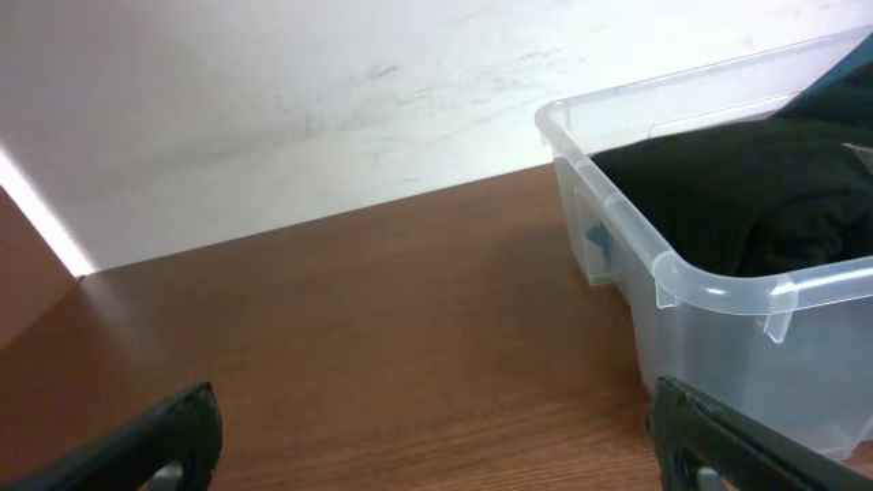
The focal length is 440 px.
> Along the direction of approach, how far does the garment at (750, 191) lie ahead of the tips? Reply in plain English.
The along-axis distance from the fingertips to the garment at (750, 191) works out to 12.3 cm.
> How far ahead of your fingertips is the container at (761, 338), counting only the way the gripper faces? Reply in plain English.
For the fingertips to be even with the container, the arm must advance 6.5 cm.
> Must the jaws be moved left so they line up with the container?
No
> What planar nudge makes the fingers point straight at the garment at (750, 191)? Reply in plain English.
To center the garment at (750, 191) on the tool axis, the gripper moves 14.5 cm to the right and 0.6 cm up.
